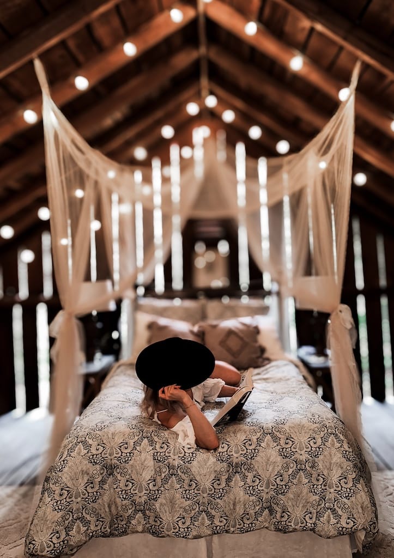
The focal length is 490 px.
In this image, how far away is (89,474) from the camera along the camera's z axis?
207cm

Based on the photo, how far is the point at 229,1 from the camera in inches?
123

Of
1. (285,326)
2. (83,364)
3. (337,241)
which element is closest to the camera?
(337,241)

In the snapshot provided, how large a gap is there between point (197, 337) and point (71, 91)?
75.8 inches

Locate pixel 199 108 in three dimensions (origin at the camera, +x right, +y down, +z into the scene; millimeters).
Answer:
(21, -1614, 4605)

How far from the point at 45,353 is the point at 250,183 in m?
2.72

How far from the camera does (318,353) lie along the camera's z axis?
12.6 feet

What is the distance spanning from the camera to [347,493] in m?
2.03

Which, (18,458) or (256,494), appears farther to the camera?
(18,458)

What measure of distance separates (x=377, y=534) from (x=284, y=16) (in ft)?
9.46

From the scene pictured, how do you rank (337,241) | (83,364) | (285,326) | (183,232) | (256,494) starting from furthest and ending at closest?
(183,232) > (285,326) > (83,364) > (337,241) > (256,494)

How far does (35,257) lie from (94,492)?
3291 millimetres

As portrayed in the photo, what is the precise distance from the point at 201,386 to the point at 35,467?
1589 millimetres

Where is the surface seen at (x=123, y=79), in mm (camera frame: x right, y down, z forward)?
(-552, -1509, 3672)

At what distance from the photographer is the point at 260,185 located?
153 inches

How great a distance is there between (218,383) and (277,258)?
176cm

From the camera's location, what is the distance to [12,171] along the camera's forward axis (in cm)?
362

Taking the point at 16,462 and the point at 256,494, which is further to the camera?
the point at 16,462

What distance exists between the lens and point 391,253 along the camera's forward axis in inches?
194

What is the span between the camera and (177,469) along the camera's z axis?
206 cm

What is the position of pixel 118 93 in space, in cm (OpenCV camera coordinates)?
(-59, -139, 365)

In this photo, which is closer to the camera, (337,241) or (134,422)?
(134,422)

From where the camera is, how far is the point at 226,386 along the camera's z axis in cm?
268
